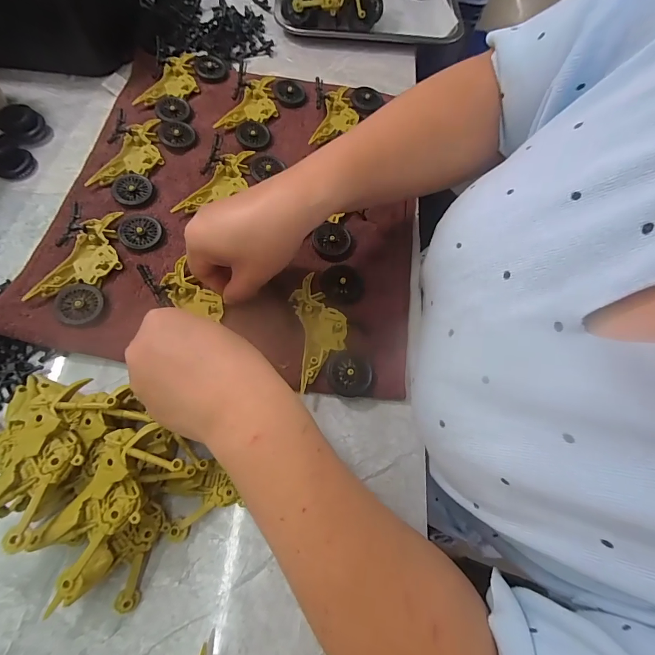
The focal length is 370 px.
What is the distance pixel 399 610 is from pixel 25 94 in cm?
61.5

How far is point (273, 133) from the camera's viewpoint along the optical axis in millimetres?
413

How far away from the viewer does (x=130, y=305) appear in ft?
1.035

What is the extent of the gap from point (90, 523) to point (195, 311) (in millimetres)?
165

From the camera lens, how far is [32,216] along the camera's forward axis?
35.3 centimetres

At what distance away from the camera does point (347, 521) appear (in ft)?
0.608

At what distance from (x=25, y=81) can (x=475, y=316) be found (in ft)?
1.895

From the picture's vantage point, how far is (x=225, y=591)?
0.240 metres

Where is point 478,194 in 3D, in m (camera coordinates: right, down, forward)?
(0.105, -0.093, 0.255)

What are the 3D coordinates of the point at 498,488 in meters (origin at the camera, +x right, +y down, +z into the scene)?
(0.096, 0.090, 0.205)

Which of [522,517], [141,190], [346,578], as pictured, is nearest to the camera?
[346,578]

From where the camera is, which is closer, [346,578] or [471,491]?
[346,578]

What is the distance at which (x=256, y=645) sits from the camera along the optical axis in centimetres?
23.0

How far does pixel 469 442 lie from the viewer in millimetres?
215

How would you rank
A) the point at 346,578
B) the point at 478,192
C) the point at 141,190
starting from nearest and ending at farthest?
the point at 346,578
the point at 478,192
the point at 141,190

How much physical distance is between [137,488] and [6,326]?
17.5 centimetres

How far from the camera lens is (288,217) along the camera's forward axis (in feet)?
0.809

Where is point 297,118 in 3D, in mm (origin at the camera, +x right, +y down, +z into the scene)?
(-35, -246, 432)

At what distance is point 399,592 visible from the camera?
176 millimetres

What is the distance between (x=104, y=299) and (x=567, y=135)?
13.90 inches

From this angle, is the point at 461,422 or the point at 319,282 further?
the point at 319,282

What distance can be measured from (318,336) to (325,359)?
0.069ft
